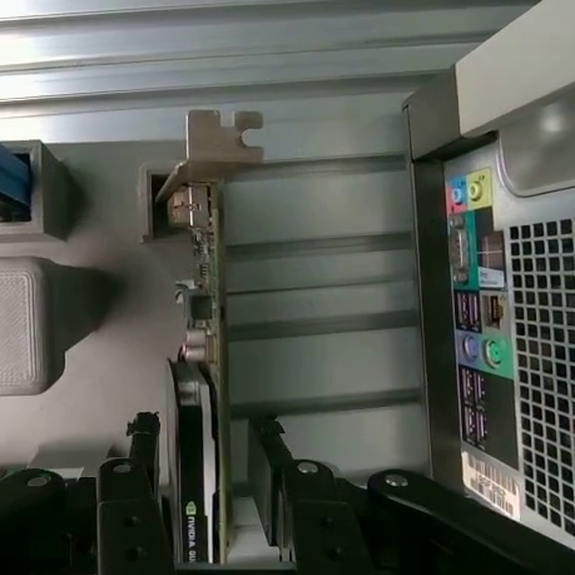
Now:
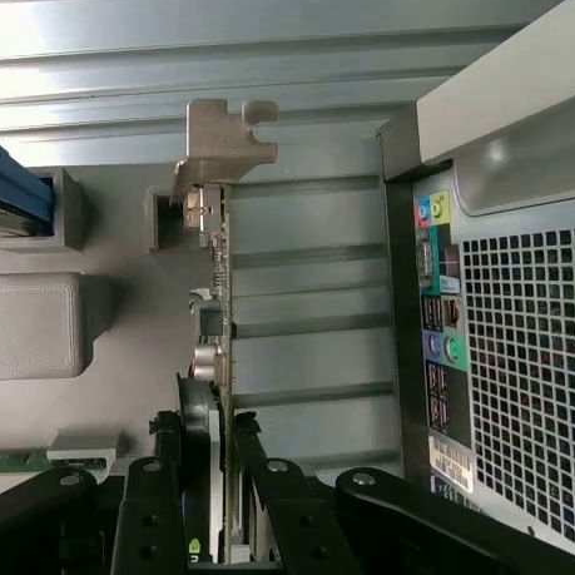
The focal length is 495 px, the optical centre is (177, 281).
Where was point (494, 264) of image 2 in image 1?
[552, 253]
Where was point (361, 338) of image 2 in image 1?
[383, 340]
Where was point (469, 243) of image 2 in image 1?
[518, 229]
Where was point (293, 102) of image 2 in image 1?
[306, 71]
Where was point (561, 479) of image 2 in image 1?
out of view
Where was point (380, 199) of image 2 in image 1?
[407, 181]
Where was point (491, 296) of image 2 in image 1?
[548, 290]
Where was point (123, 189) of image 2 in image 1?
[113, 170]
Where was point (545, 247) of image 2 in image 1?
out of view
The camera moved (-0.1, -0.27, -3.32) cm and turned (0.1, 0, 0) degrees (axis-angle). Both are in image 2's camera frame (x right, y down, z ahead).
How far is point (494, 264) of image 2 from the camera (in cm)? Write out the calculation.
Same point in image 1: (552, 253)
Lens distortion: too large to triangulate
Depth by eye ~ 20.3 cm
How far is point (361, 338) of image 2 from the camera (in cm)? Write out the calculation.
Same point in image 1: (383, 340)
Lens distortion: small
With the camera's turn undone = (383, 340) rotated by (-0.1, 0, 0) degrees = (383, 341)
Parallax in x = 383 - 361 = 22 px
Pixels from centre = 383 - 177 = 206 px
Depth = (focal length * move right - pixels from centre * move ahead) / parallax = (495 * (-0.1) - 206 * (-3.32)) / 22 = (-49.5 - (-683.92)) / 22 = 634.42 / 22 = 28.8 cm
